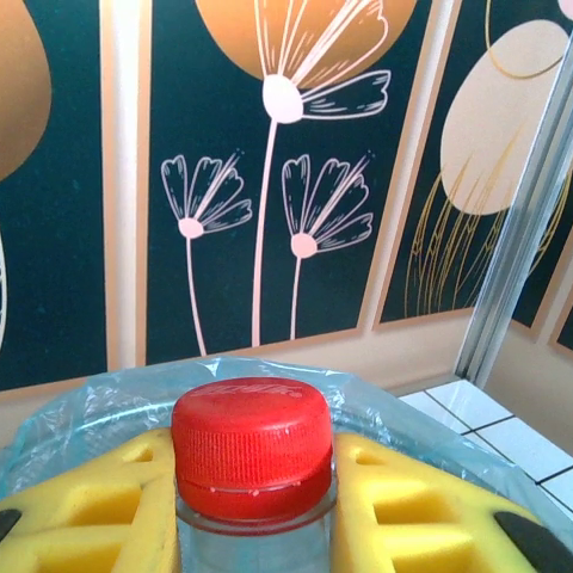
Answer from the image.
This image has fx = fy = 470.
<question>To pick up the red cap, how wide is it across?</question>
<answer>around 2.9 centimetres</answer>
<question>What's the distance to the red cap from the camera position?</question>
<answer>around 7.9 centimetres</answer>
